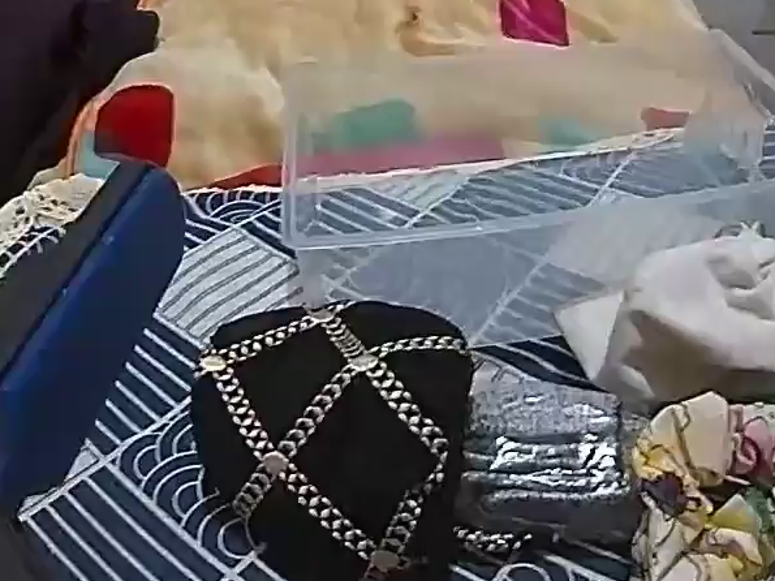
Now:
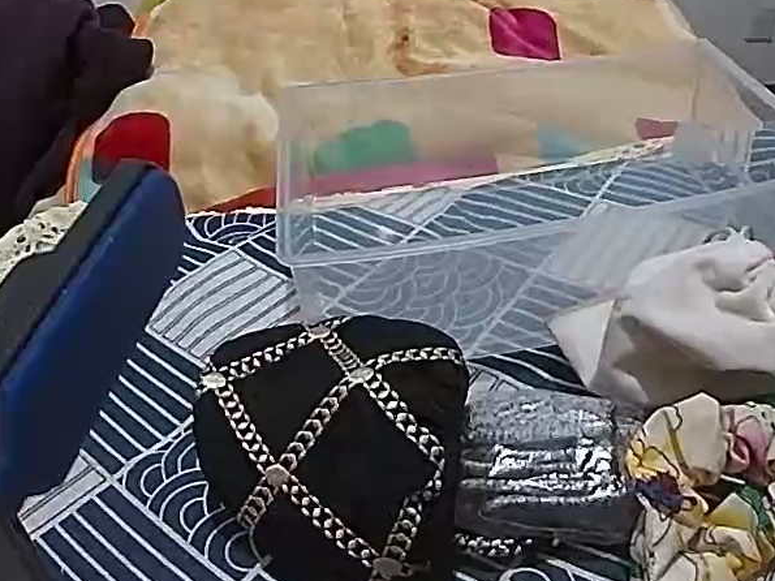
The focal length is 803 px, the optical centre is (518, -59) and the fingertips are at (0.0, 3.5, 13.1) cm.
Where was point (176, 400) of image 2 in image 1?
[174, 381]
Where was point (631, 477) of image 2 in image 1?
[635, 475]
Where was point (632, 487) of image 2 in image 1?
[636, 486]
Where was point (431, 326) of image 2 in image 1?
[435, 313]
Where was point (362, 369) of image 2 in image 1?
[366, 356]
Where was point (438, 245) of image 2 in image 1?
[443, 230]
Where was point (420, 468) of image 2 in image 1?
[421, 460]
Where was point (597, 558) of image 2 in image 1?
[597, 555]
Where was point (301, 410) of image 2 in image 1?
[302, 396]
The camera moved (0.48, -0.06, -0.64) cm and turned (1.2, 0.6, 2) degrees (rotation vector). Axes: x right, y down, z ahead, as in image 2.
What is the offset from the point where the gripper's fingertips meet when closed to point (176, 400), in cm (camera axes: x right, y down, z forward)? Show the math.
Match in image 1: (174, 381)
Lens distortion: too large to triangulate
Depth ~ 28.1 cm
Right of the camera ~ -14.7 cm
Down from the camera ~ 19.8 cm
Offset = (right, down, depth) - fingertips = (-14.7, 19.8, 28.1) - (0.0, 3.5, 13.1) = (-14.7, 16.3, 15.0) cm
Between the fingers? no
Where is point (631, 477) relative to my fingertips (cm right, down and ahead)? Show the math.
Match in image 1: (635, 475)
Lens distortion: too large to triangulate
Depth ~ 20.7 cm
Right of the camera ~ 3.5 cm
Down from the camera ~ 16.6 cm
Offset = (right, down, depth) - fingertips = (3.5, 16.6, 20.7) - (0.0, 3.5, 13.1) = (3.5, 13.1, 7.6) cm
Between the fingers? no
